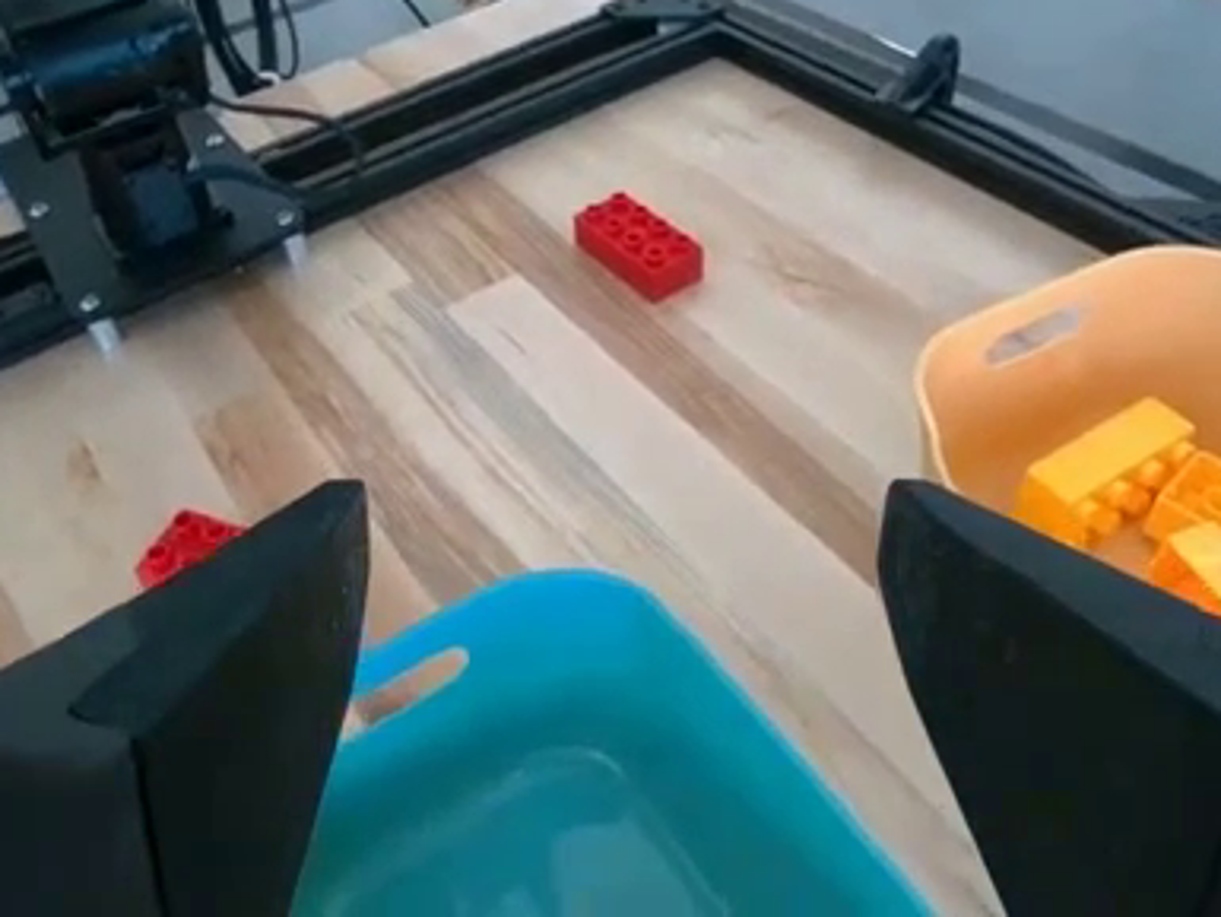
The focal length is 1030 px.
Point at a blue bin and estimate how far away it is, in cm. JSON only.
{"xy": [588, 785], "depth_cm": 31.9}
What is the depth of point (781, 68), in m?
0.633
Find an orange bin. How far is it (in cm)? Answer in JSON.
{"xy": [1171, 325], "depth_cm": 37.6}
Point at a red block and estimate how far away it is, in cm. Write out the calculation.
Pixel: (629, 236)
Edges: (591, 207), (691, 285)
Size in the image = sqrt((691 - 591)^2 + (285 - 207)^2) = 127 px
Real size: about 6.6 cm
Depth = focal length * real size / size in the image = 1030 * 6.6 / 127 = 53.5 cm
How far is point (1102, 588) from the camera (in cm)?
7.9
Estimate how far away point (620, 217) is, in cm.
51.7
